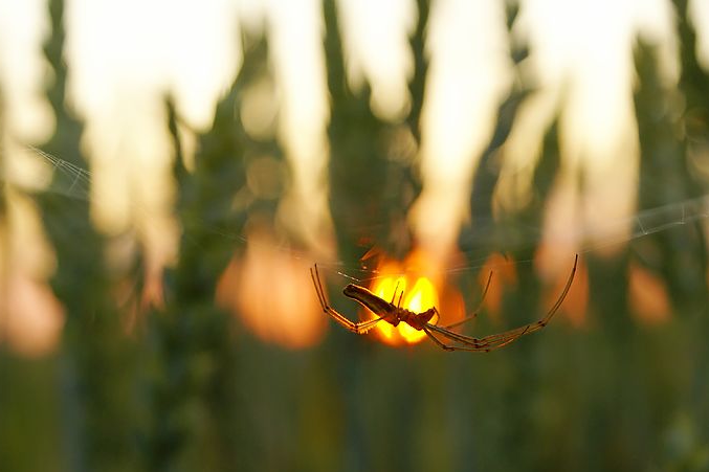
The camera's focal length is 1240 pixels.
closest to cam between the spider and point (251,295)?
Answer:
The spider.
how far away is point (168,250) from the camera in this shot
Round it.
Answer:
15 centimetres.
Would point (350,170) be more than 10 centimetres from the camera in this shot?
Answer:
Yes.
Can you measure point (251,295) to the spider near (426,316)? Round it.
Answer:
6 centimetres.
distance from point (122,310) to point (168,250)? Round it.
Answer:
2 centimetres.
Along the viewing direction, how far away is point (122,310)? Round it.
Answer:
17 centimetres.
